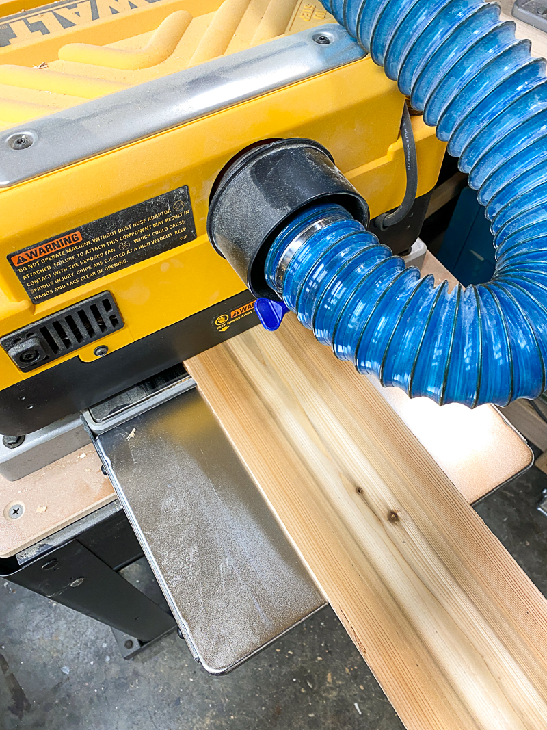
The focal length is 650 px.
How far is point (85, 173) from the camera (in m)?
0.426
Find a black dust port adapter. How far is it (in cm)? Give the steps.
Position in the image: (271, 200)
Opposite edges: (217, 250), (328, 152)
Size in the image = sqrt((328 - 217)^2 + (250 - 152)^2) = 148 px
Actual size ≈ 10.5 cm
Distance from the camera = focal length * actual size / size in the image = 650 * 10.5 / 148 = 46.1 cm
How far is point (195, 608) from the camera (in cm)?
52.0
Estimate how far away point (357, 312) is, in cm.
42.7
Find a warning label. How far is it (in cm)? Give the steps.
Position in the image: (105, 245)
Opposite edges: (19, 279), (191, 210)
Size in the image = sqrt((191 - 19)^2 + (279 - 210)^2) = 185 px
Actual size ≈ 13.0 cm
Distance from the camera = focal length * actual size / size in the image = 650 * 13.0 / 185 = 45.7 cm
